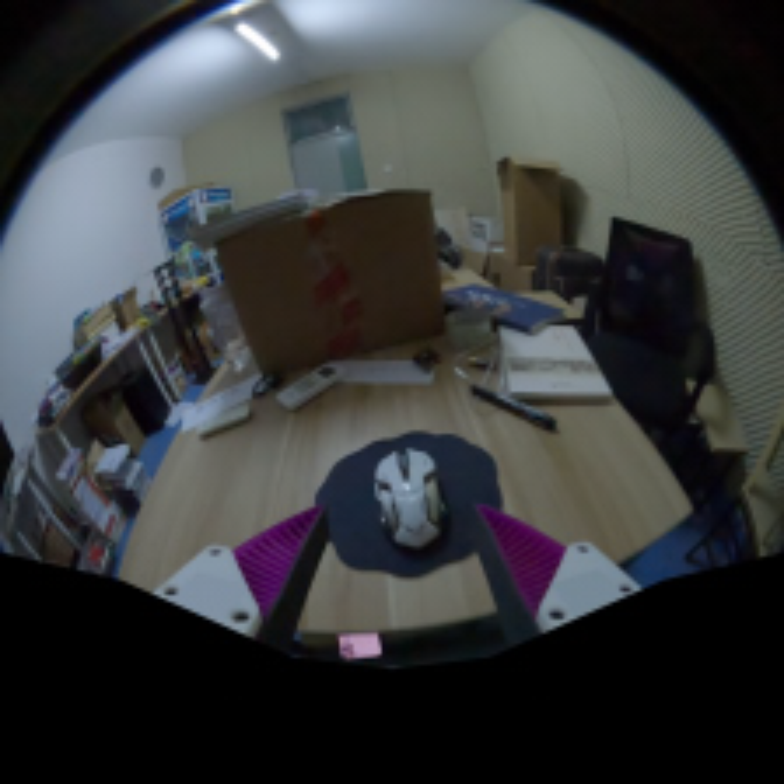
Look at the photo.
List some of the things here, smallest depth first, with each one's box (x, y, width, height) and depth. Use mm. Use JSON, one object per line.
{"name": "white computer mouse", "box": [374, 448, 70, 102], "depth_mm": 301}
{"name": "black mouse pad", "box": [315, 434, 189, 144], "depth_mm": 350}
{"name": "black pen", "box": [472, 385, 84, 45], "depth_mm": 393}
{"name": "cardboard box", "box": [217, 192, 227, 182], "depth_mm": 541}
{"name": "white remote control", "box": [276, 364, 67, 46], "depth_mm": 549}
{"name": "white paper", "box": [332, 360, 102, 25], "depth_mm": 580}
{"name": "white paper", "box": [182, 374, 80, 56], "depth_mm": 589}
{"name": "blue book", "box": [444, 284, 120, 52], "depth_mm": 626}
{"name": "cardboard box", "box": [497, 158, 67, 108], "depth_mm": 1592}
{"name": "white paper", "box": [164, 402, 32, 25], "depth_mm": 1981}
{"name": "cardboard box", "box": [486, 252, 50, 38], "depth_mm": 2212}
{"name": "white box", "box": [469, 217, 35, 35], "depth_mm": 2880}

